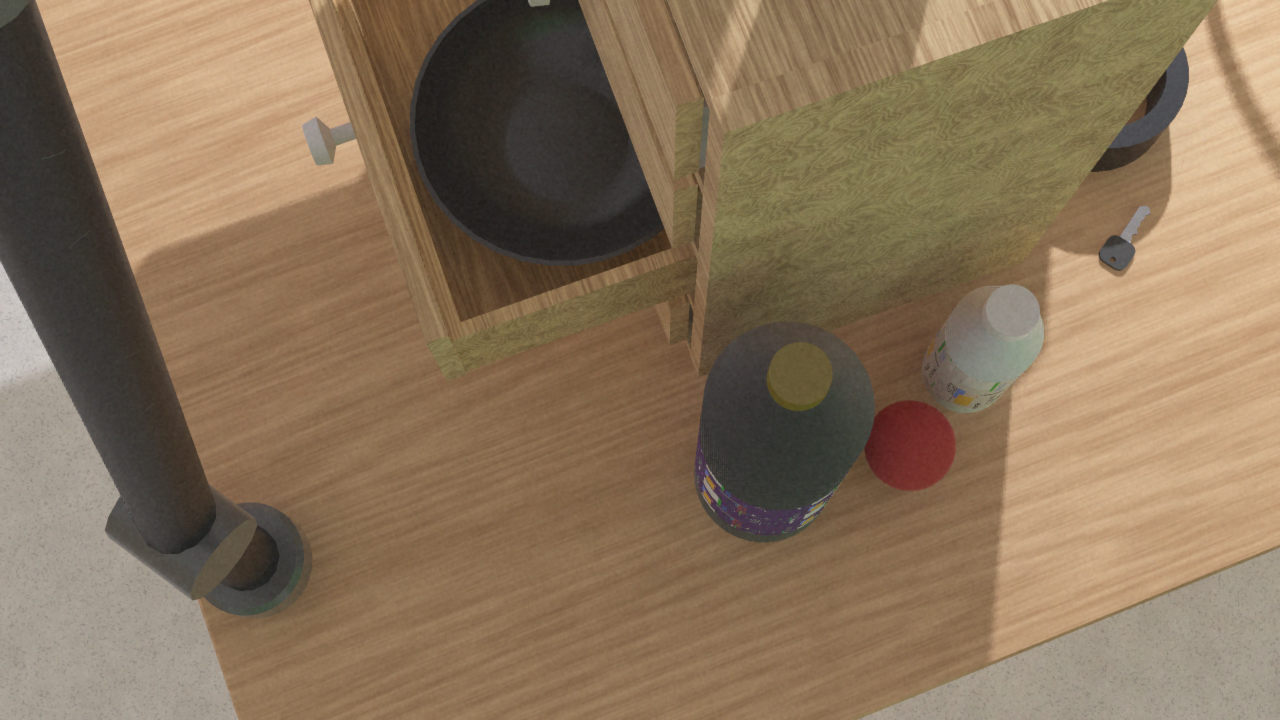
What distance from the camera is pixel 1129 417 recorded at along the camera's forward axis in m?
1.147

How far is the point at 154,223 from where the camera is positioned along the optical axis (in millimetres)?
1182

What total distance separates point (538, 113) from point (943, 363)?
28.5cm

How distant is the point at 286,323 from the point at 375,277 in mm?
65

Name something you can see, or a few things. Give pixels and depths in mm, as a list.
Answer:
- key (1123, 243): 1168 mm
- ball (910, 445): 1088 mm

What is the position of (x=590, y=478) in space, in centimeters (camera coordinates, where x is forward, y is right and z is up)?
(114.2, -3.2, -7.6)

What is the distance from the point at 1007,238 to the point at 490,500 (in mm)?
362

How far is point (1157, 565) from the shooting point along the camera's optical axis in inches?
44.36

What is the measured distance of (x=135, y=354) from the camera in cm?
69.6

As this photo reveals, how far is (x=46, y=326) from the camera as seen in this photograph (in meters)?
0.652

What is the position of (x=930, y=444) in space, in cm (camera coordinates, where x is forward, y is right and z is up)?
(108.9, 17.7, -5.1)

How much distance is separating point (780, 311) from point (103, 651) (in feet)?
3.344

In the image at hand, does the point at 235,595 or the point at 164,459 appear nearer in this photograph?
the point at 164,459

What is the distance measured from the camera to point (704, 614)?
1.123 metres

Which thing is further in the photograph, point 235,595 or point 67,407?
point 67,407

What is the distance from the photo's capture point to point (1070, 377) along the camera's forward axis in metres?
1.153

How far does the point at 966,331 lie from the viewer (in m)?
1.029

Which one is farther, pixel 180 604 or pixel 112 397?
pixel 180 604
